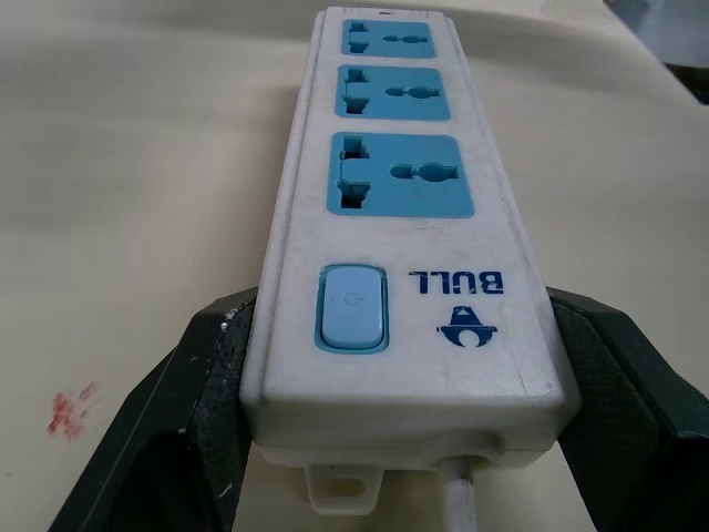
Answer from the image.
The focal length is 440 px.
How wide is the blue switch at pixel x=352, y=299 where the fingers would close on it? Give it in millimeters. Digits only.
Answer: 11
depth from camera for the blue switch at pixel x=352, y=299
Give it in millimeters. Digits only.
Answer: 79
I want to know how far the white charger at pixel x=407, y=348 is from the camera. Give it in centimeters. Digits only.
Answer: 7.4
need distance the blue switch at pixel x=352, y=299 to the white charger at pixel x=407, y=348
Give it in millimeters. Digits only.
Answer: 13
